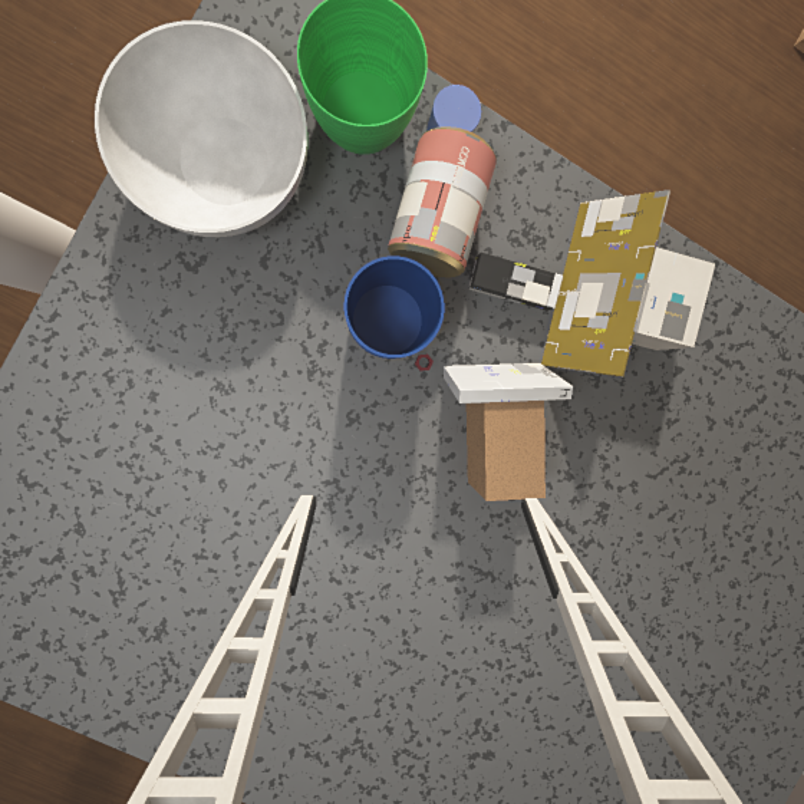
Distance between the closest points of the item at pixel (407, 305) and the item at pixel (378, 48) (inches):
4.3
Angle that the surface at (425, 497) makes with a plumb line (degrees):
90
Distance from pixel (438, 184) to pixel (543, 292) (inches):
5.9
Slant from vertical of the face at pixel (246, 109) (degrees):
58
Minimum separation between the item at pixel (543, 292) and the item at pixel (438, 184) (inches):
0.7
